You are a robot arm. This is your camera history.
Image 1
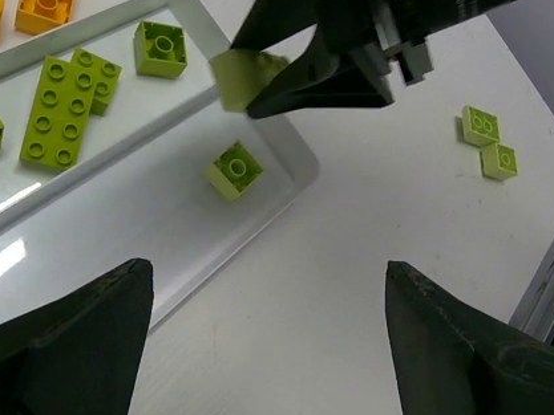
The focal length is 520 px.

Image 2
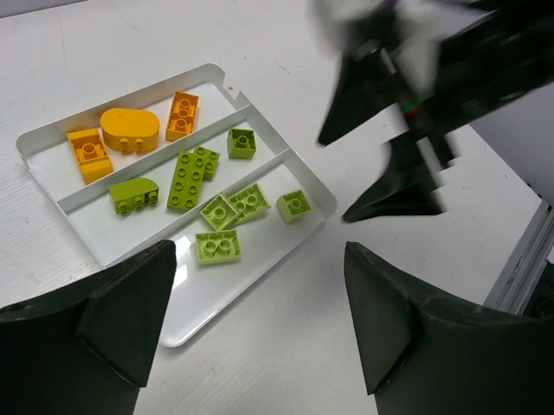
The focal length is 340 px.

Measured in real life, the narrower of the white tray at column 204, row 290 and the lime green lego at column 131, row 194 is the lime green lego.
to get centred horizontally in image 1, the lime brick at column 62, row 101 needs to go right.
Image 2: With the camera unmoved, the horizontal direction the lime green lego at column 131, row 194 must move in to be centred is right.
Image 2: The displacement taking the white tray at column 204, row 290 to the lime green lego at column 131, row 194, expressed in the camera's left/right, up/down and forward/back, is 2.9 in left, 4.0 in up and 0.6 in back.
